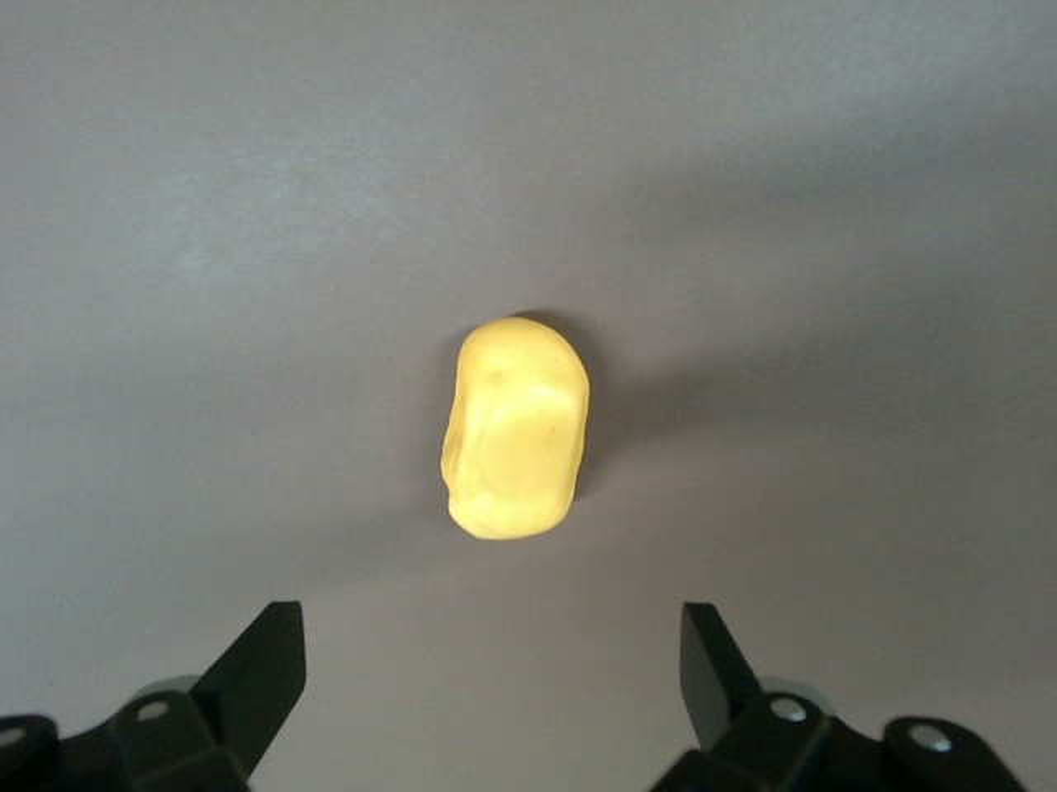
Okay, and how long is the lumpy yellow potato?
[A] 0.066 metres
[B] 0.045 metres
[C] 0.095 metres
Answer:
C
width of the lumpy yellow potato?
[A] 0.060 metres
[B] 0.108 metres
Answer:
A
